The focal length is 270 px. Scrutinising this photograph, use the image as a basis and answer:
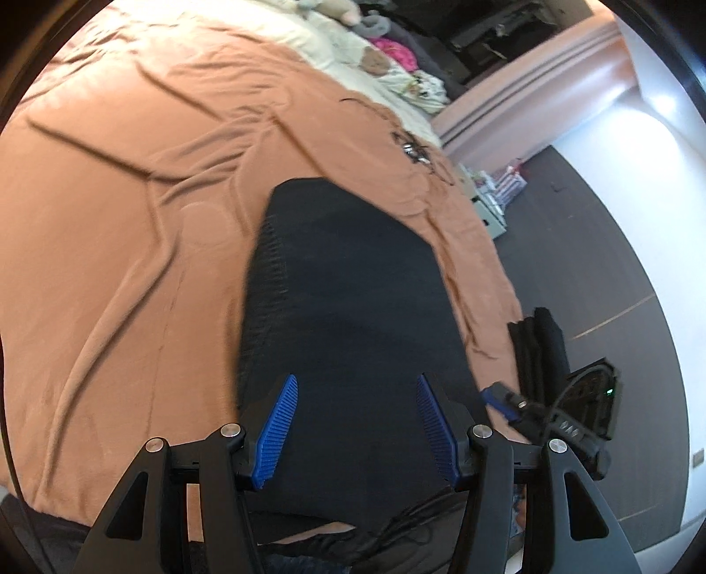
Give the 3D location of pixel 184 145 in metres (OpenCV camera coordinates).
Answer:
(-0.177, -0.165, 0.204)

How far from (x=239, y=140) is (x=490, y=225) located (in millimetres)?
1610

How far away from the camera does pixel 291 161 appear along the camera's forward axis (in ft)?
1.040

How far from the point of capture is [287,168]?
1.002 ft

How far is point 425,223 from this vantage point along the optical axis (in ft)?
1.636

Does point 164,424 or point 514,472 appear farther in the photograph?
point 164,424

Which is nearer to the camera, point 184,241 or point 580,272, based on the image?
point 184,241

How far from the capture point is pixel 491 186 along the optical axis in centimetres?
137.7

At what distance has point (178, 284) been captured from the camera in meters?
0.164

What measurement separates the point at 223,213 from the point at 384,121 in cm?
65.1

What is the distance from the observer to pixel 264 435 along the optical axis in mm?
72

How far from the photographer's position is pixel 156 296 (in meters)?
0.149

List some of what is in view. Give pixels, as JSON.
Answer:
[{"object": "black pants", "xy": [353, 283]}, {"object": "orange bedspread", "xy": [123, 220]}]

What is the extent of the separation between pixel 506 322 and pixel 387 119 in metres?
0.671

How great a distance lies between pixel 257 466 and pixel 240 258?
182 millimetres

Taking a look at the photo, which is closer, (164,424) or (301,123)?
(164,424)

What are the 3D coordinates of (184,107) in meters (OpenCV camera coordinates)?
(-0.226, -0.261, 0.233)

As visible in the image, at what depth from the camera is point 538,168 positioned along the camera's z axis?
1.404 meters
